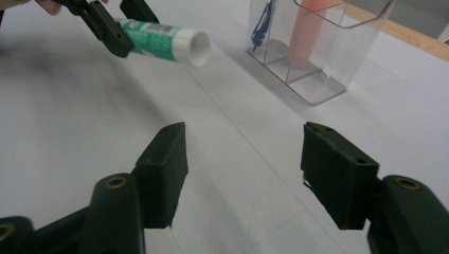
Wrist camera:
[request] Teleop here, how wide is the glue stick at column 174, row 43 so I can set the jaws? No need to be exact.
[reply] about 2 centimetres
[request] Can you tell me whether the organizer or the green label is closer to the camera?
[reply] the green label
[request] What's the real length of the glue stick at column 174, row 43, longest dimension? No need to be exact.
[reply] about 6 centimetres
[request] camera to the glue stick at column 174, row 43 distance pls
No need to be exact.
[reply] about 16 centimetres
